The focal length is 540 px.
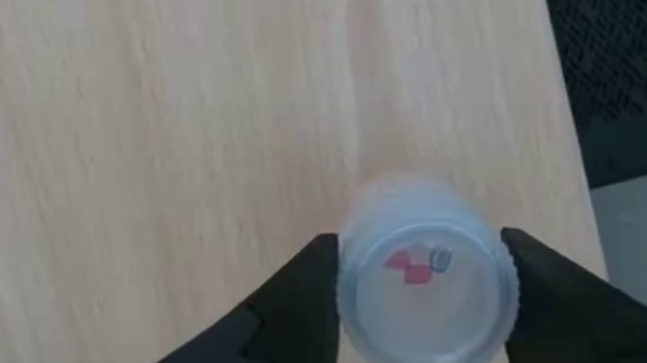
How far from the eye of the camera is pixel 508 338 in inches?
3.77

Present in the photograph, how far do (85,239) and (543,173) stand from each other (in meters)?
0.134

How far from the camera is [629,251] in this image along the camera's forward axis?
784 millimetres

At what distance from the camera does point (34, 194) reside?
0.158 m

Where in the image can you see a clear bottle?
[423, 297]

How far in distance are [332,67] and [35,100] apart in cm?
8.5

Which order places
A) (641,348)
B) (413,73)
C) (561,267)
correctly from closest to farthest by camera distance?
1. (641,348)
2. (561,267)
3. (413,73)

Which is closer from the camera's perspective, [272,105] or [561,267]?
[561,267]

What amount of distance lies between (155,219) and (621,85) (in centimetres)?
62.0

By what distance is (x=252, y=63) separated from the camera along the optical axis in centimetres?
15.7

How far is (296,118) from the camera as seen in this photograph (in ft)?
0.516

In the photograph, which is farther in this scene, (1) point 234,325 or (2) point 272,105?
(2) point 272,105

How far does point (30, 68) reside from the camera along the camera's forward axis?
158mm

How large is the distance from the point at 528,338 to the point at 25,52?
151 mm

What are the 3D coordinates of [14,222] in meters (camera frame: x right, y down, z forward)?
(-0.087, 0.012, 0.158)

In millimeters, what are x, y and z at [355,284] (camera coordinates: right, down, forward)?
(6, 17, 91)

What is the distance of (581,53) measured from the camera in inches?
24.21

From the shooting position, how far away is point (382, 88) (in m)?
0.157
